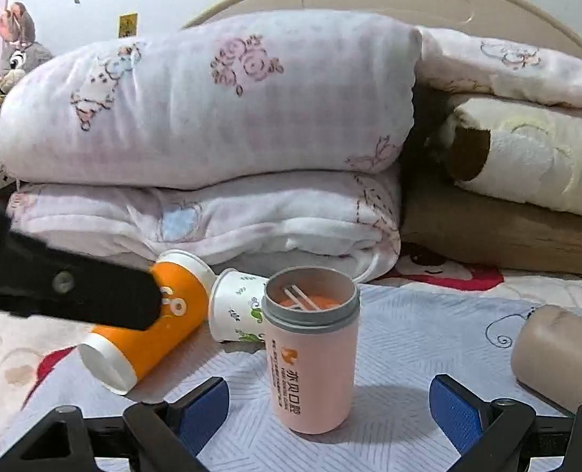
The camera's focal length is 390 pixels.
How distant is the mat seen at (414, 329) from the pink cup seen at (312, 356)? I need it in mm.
Around 195 mm, point to point.
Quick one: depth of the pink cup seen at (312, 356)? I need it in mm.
Close to 230 mm.
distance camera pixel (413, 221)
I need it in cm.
Around 54.6 cm.
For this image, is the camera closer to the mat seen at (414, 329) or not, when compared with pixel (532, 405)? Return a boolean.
False
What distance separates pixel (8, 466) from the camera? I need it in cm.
I'd say 5.3 cm.
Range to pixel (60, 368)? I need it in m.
Depth: 0.346 m.
